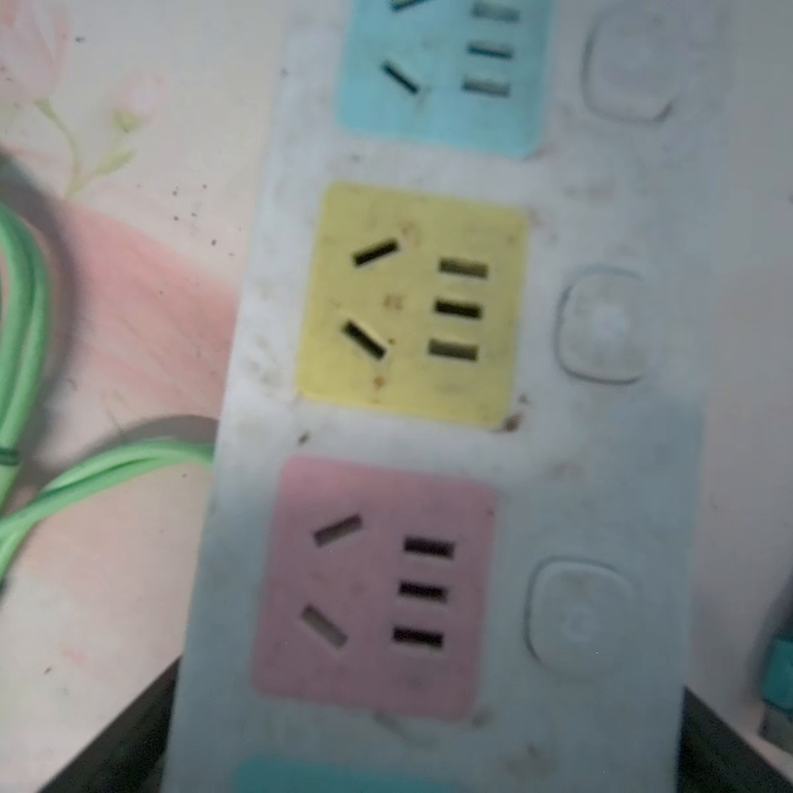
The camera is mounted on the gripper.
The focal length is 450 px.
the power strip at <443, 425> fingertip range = 0.06 m
